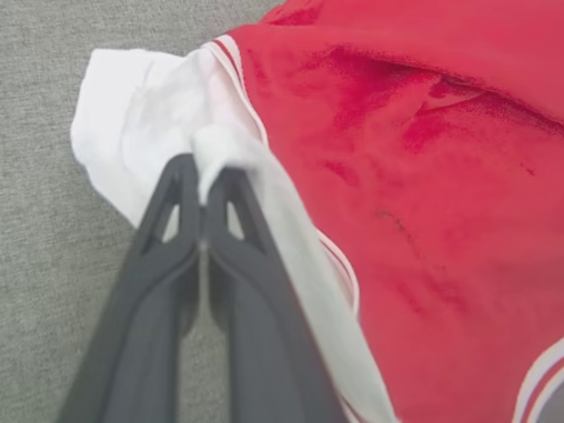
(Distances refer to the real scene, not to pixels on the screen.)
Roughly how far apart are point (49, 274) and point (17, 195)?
0.098 feet

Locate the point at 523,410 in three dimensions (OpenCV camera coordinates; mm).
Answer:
(97, 80, 242)

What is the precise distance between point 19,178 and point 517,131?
0.771 feet

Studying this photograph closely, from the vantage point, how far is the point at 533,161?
0.283 m

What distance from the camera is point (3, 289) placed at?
0.175 meters

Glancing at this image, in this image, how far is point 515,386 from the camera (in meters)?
0.244

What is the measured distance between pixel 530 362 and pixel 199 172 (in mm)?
207

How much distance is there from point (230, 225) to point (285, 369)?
0.029 meters

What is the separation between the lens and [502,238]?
25.8cm

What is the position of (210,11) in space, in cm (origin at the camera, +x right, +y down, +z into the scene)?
(-3.2, -9.1, 23.7)

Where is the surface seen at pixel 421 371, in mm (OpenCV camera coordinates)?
(53, 61, 226)

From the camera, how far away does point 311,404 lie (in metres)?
0.063

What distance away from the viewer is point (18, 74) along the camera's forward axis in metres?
0.193

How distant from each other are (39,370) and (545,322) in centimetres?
21.1

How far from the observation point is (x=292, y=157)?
223mm

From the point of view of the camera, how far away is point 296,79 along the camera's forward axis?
0.233 m

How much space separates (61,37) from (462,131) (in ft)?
0.622

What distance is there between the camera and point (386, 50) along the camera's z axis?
0.771ft
